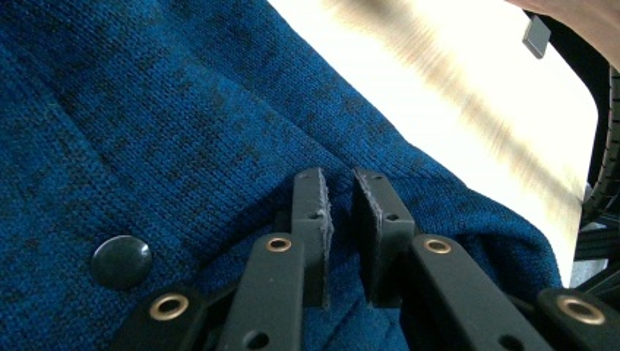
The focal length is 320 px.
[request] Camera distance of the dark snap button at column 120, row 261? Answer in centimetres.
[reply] 7.8
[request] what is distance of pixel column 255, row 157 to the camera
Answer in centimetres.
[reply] 9.4
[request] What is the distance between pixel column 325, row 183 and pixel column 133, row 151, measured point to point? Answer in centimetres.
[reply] 5.5
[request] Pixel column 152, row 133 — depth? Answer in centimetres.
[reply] 8.7
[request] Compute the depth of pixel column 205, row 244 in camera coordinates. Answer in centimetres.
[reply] 8.6
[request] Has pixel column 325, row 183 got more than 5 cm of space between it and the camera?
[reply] yes
